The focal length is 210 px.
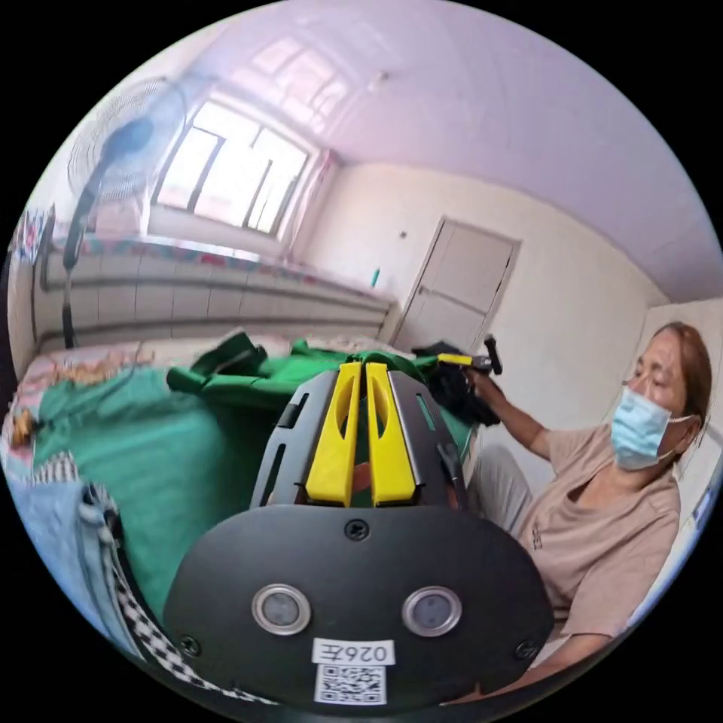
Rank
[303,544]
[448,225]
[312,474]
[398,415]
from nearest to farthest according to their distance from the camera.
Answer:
1. [303,544]
2. [312,474]
3. [398,415]
4. [448,225]

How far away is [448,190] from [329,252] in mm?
2186

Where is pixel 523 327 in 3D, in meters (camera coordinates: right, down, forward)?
(2.013, -0.490, 2.199)

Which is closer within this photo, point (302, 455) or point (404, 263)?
point (302, 455)

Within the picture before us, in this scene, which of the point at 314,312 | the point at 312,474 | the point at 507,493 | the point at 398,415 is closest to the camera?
the point at 312,474

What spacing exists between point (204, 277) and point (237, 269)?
218mm

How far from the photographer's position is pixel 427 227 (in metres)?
2.633

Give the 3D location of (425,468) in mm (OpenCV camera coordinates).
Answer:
(22, 36, 68)

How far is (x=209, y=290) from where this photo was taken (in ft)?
3.354

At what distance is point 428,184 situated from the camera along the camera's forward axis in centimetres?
245.7

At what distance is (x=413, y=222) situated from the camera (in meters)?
2.693

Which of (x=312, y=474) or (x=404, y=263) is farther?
(x=404, y=263)

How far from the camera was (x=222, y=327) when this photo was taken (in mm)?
1212

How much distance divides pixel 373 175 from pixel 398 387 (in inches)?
166.91

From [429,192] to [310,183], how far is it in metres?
1.989

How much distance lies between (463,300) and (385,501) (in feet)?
10.027

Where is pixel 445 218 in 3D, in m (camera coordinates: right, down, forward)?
(1.175, -2.138, 2.483)

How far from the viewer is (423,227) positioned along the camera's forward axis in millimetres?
2654

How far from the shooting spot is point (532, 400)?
2103mm

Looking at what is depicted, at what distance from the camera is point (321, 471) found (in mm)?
67

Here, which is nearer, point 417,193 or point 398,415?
point 398,415

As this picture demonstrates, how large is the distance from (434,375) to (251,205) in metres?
3.566

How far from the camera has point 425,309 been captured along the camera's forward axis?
9.457 feet
